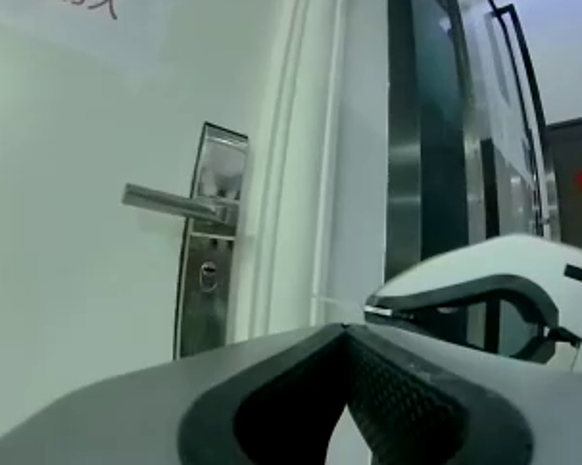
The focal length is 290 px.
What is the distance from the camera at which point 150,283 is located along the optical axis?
13.67 inches

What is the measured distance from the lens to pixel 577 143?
7.864 ft

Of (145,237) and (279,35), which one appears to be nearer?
(145,237)

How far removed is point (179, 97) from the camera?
36.4 cm

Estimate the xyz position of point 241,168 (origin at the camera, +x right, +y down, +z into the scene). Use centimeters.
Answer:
(-7.3, -9.1, 41.1)

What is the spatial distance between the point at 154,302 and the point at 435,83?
29.67 inches

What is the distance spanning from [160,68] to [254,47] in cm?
17.0

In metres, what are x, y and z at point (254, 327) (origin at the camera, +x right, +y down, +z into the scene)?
(-0.051, 0.131, 0.401)

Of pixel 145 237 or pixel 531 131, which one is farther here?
pixel 531 131

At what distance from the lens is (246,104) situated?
0.425m

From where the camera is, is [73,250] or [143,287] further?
[143,287]

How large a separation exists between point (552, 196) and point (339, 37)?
1094mm

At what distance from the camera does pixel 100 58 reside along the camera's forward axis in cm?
29.8

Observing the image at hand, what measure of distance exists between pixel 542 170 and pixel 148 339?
4.667 ft

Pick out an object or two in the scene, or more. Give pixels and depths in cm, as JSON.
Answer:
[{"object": "lock plate", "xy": [212, 258], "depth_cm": 38.5}]

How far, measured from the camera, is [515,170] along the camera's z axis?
0.734m

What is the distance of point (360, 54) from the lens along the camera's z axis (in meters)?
0.552

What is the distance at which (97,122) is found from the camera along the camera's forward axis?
304 millimetres
